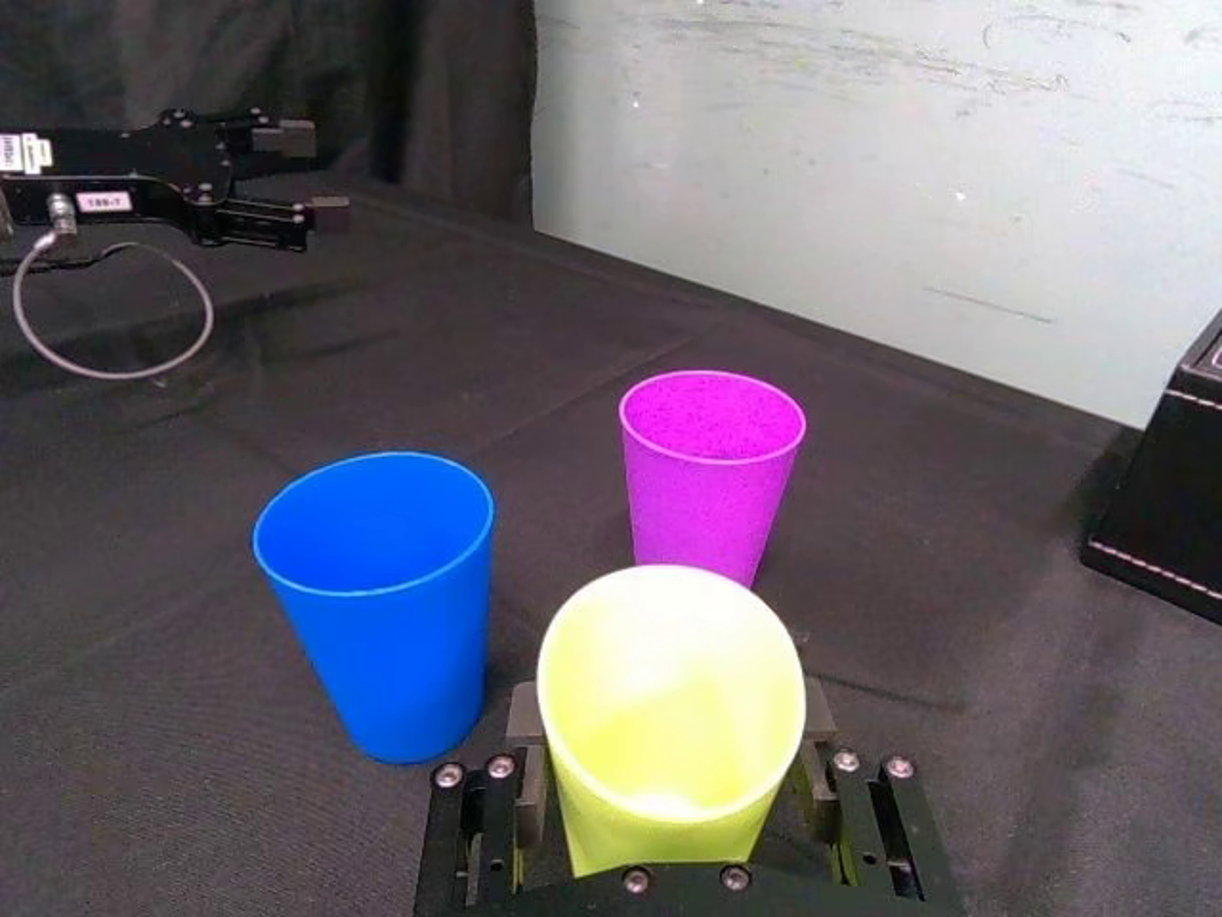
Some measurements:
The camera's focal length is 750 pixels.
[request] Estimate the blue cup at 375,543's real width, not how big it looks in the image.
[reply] 55 millimetres.
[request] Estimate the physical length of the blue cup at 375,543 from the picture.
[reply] 90 millimetres.
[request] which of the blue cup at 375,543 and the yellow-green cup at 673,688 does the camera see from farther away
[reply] The blue cup.
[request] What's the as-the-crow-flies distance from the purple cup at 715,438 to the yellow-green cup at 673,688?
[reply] 137 millimetres.
